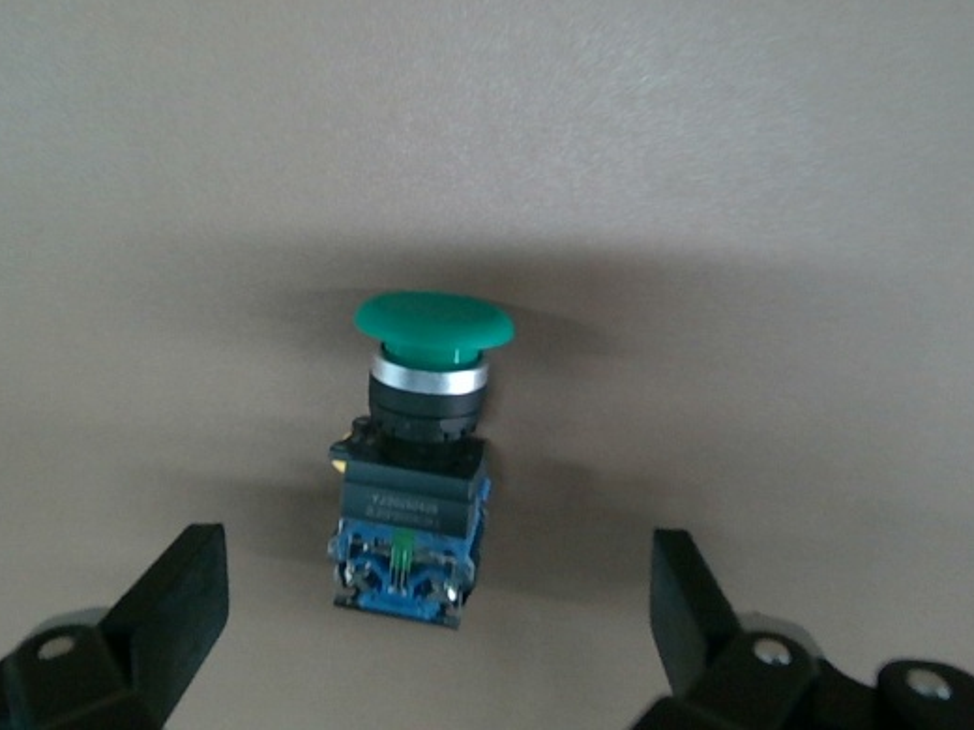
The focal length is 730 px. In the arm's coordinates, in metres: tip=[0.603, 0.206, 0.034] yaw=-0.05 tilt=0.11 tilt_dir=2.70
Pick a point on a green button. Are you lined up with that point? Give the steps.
Green button: pixel (418, 440)
Spot straight below the gripper: (454, 524)
Offset right in the picture ≈ -0.010 m
Offset up in the picture ≈ 0.019 m
Picture right, in the arm's axes = (cos(yaw), sin(yaw)) = (cos(-0.05), sin(-0.05)) = (0.999, -0.050)
Picture up, in the arm's axes = (-sin(yaw), cos(yaw)) = (0.050, 0.999)
Move = offset right × picture right + offset up × picture up = -0.010 × (0.999, -0.050) + 0.019 × (0.050, 0.999) = (-0.009, 0.019) m
Goal = tip + move = (0.603, 0.206) + (-0.009, 0.019) = (0.594, 0.225) m
Distance to move = √((-0.009)² + 0.019²) = 0.021 m
Lined up (within 0.02 m)? 0.021 ≥ 0.02, so no
